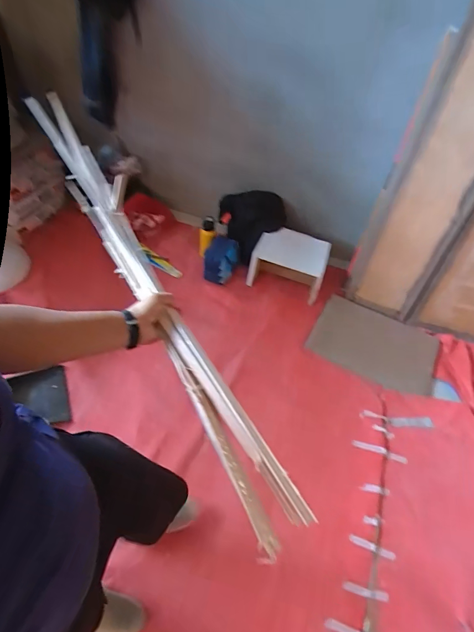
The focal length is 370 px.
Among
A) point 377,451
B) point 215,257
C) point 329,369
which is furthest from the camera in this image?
point 215,257

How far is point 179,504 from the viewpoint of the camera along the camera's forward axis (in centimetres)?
88.4

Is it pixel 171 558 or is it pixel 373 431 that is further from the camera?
pixel 373 431

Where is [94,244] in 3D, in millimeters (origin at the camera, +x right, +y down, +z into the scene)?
(-840, -419, 2202)

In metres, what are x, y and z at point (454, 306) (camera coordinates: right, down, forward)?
(1.119, -0.047, 1.925)

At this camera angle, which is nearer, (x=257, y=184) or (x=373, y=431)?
(x=373, y=431)

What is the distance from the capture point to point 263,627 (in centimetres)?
120.1

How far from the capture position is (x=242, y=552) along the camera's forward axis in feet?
4.383

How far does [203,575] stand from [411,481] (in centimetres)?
89.6

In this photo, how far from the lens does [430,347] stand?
1.839m

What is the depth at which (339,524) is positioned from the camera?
55.22 inches

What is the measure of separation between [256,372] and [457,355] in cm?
100.6

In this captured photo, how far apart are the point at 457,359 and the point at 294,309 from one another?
0.834 meters

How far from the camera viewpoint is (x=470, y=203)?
1.565 metres

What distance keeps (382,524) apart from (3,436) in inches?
57.86

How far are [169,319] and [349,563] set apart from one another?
1.197m

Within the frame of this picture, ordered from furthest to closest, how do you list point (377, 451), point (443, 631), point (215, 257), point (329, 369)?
point (215, 257) > point (329, 369) > point (377, 451) > point (443, 631)

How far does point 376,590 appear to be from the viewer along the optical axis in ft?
4.139

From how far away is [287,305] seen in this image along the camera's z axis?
2.028m

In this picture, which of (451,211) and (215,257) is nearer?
(451,211)

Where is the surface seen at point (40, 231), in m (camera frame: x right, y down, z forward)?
(-1.108, -0.478, 2.103)

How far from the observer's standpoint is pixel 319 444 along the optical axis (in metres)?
1.589

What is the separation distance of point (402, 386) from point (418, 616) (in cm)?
85.3
